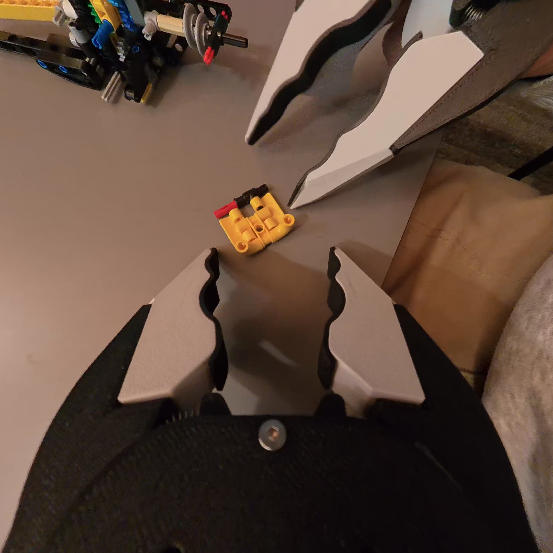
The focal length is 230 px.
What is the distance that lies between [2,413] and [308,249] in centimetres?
20.2

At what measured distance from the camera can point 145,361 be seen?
0.07 m

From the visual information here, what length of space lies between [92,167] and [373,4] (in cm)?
18.7

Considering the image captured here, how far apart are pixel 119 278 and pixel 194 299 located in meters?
0.09

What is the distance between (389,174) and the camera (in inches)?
6.44

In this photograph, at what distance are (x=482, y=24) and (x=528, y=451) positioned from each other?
0.18 meters

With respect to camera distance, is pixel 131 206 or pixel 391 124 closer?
pixel 391 124

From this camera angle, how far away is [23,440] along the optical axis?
0.13 meters

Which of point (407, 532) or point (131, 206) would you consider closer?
point (407, 532)

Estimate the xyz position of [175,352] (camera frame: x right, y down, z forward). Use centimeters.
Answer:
(-3.2, 2.4, 7.2)

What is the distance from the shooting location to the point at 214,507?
0.133 feet

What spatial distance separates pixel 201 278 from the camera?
4.15 inches

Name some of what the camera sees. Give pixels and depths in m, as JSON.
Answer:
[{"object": "desk", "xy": [90, 209], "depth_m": 0.157}]

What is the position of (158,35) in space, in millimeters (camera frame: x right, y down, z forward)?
(-83, -169, 163)

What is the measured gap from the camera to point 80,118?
0.17 meters

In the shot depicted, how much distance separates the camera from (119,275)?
5.84 inches

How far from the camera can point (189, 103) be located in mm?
174

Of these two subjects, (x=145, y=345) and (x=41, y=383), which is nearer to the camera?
(x=145, y=345)
